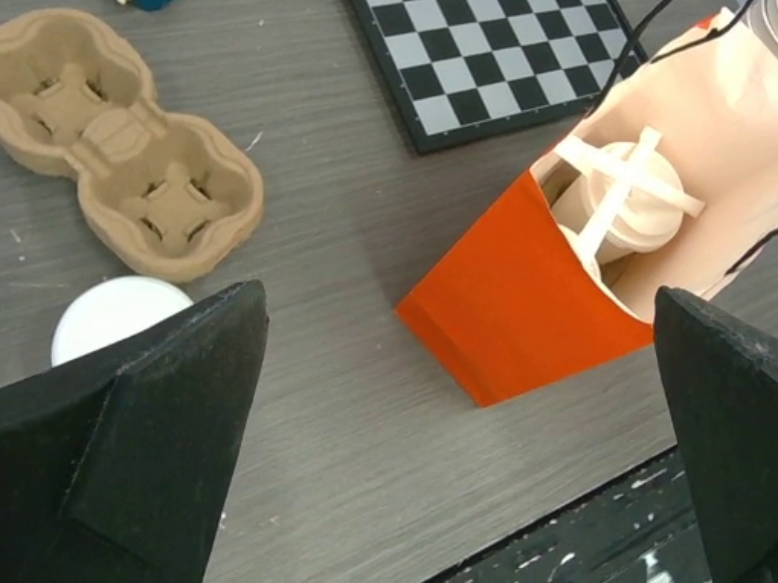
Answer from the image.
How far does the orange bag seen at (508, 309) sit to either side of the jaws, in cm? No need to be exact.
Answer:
3 right
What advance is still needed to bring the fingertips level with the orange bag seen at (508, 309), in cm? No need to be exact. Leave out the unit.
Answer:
14
